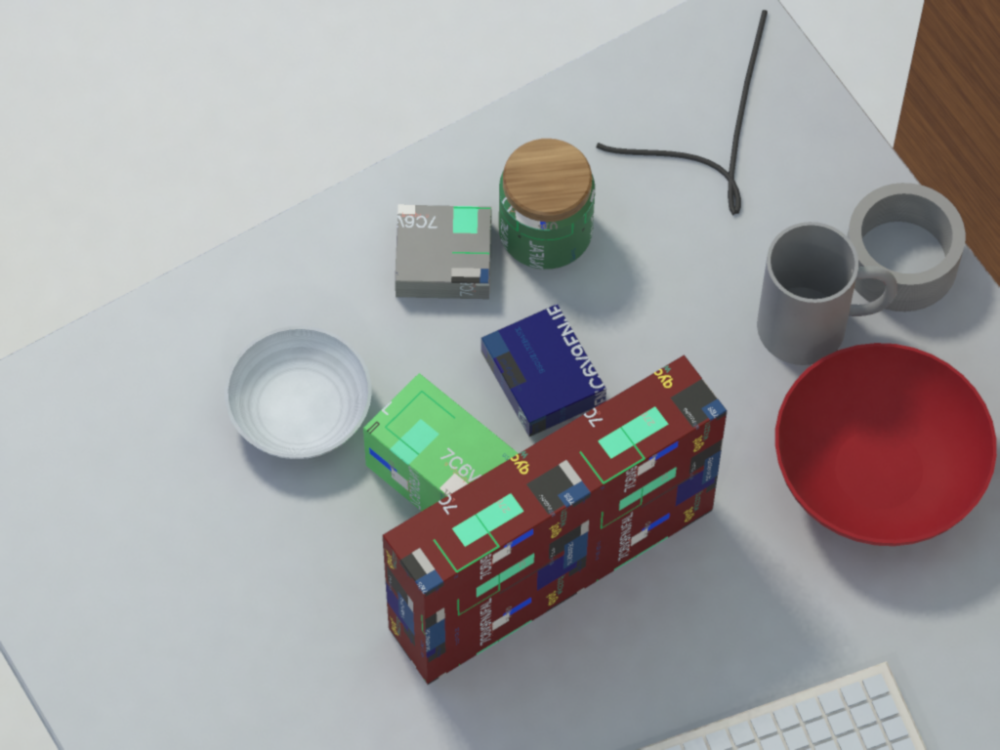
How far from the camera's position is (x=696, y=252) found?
2846mm

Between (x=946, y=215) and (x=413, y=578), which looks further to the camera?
(x=946, y=215)

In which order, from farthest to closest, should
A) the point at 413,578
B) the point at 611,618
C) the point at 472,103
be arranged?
the point at 472,103 → the point at 611,618 → the point at 413,578

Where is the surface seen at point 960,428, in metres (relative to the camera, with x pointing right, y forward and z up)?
(0.375, 2.747, -0.043)

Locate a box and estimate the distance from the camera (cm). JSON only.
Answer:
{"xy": [543, 370], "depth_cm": 276.6}

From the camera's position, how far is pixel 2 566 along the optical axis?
2715 millimetres

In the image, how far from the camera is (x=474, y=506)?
2.536 m

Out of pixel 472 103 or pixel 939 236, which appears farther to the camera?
pixel 472 103

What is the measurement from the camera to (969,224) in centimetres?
342.6

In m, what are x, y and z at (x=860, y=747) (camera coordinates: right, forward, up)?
(0.281, 2.630, -0.290)

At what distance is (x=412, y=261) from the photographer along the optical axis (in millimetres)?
2809

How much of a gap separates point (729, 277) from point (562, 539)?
0.356 metres

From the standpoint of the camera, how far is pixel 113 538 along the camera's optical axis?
2.726 metres

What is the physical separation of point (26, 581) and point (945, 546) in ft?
2.427

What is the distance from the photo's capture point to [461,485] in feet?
8.757

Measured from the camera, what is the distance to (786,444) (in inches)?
107.49

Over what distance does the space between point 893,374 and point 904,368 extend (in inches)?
0.44

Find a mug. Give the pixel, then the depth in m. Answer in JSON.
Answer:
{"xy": [812, 292], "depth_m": 2.825}

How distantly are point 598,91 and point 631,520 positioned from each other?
1.482ft
